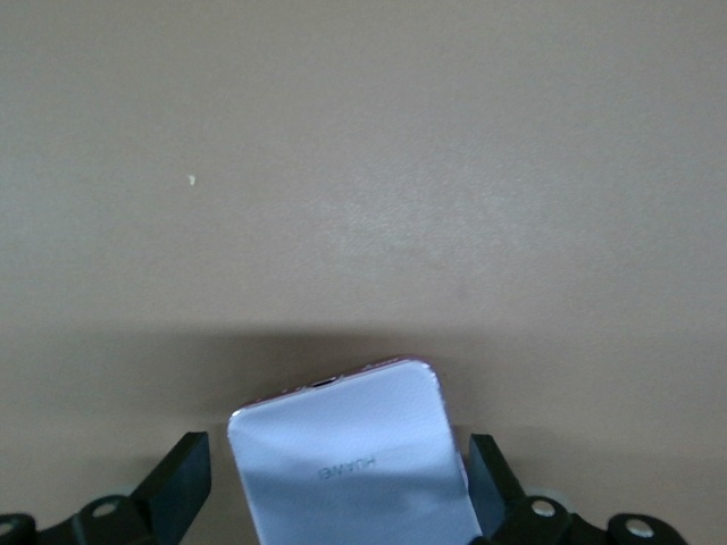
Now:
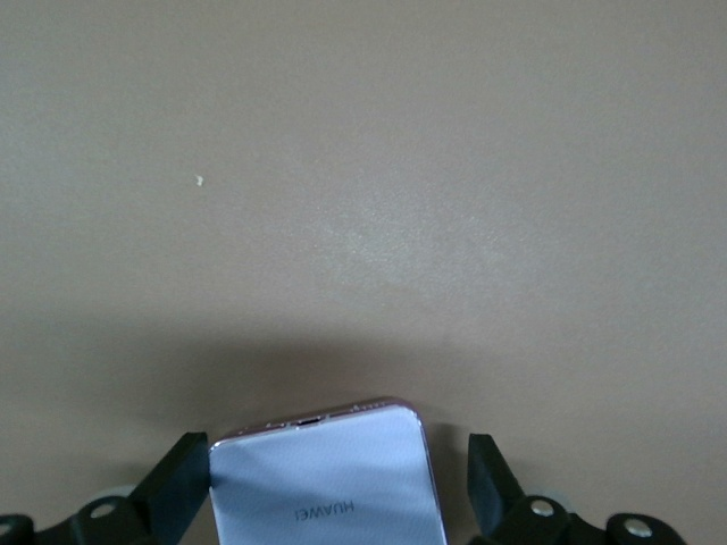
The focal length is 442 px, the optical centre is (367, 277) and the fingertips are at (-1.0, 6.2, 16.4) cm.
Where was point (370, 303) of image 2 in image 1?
[380, 270]
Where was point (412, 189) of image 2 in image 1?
[402, 149]
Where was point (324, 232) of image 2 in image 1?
[322, 208]
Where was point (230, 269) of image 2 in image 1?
[237, 261]
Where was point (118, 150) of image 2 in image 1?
[109, 164]
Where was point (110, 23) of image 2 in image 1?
[78, 42]
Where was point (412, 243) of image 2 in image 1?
[411, 203]
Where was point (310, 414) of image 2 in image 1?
[325, 378]
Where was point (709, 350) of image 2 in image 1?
out of view
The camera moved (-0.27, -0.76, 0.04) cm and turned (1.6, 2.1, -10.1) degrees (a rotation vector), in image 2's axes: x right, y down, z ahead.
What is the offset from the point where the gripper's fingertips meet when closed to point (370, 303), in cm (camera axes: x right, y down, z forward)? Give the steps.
Match in image 1: (380, 270)
Lens distortion: small
Corrected for the turn = (380, 270) rotated by (-1.6, -2.1, 10.1) degrees = (364, 283)
Shift in y = 283 - 303 = -20 px
Pixels from centre = 283 - 277 = 6 px
Depth = (focal length * move down - pixels from centre * move ahead) / shift = (442 * (-0.76) - 6 * 0.04) / (-20) = (-335.92 - 0.24) / (-20) = -336.16 / (-20) = 16.8 cm
Right of the camera = (x - centre x) * depth / focal length = (370 - 367) * 16.8 / 442 = 0.1 cm
Down from the camera = (y - centre y) * depth / focal length = (303 - 277) * 16.8 / 442 = 1.0 cm
Offset = (right, down, depth) - fingertips = (0.1, 1.0, 16.8) - (-1.0, 6.2, 16.4) = (1.1, -5.2, 0.4) cm
If I closed now, would that point be between the fingertips? no
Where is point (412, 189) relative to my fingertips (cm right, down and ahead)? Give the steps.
Match in image 1: (402, 149)
Lens distortion: small
Corrected for the turn = (402, 149) rotated by (-1.6, -2.1, 10.1) degrees = (406, 169)
Shift in y = 169 - 189 = -20 px
Pixels from centre = 169 - 277 = -108 px
Depth = (focal length * move down - pixels from centre * move ahead) / shift = (442 * (-0.76) - (-108) * 0.04) / (-20) = (-335.92 - (-4.32)) / (-20) = -331.6 / (-20) = 16.6 cm
Right of the camera = (x - centre x) * depth / focal length = (412 - 367) * 16.6 / 442 = 1.7 cm
Down from the camera = (y - centre y) * depth / focal length = (189 - 277) * 16.6 / 442 = -3.3 cm
Offset = (right, down, depth) - fingertips = (1.7, -3.3, 16.6) - (-1.0, 6.2, 16.4) = (2.7, -9.5, 0.2) cm
If I closed now, would that point be between the fingertips? no
